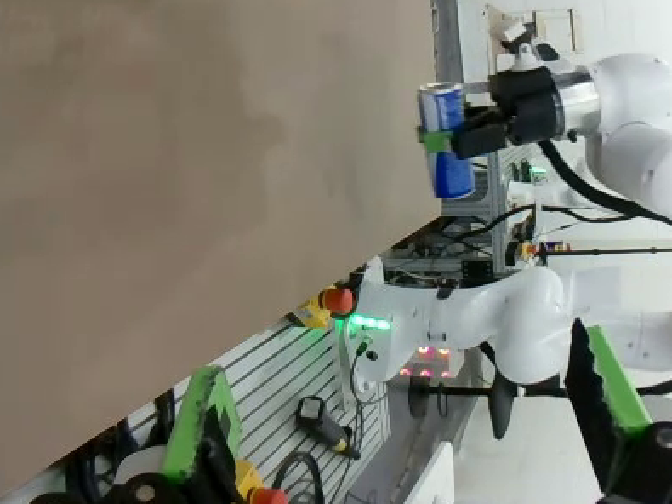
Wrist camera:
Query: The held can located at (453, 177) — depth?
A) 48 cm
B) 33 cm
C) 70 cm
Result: C) 70 cm
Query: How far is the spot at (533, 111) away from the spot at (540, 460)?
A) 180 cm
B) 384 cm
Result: B) 384 cm
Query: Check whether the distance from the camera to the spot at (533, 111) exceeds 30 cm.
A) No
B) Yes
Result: B) Yes
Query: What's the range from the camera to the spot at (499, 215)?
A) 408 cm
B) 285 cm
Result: B) 285 cm
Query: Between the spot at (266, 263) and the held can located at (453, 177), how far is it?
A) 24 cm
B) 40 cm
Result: A) 24 cm
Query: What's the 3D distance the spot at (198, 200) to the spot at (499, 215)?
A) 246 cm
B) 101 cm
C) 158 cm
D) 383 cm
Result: A) 246 cm
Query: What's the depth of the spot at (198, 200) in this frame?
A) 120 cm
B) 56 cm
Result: B) 56 cm
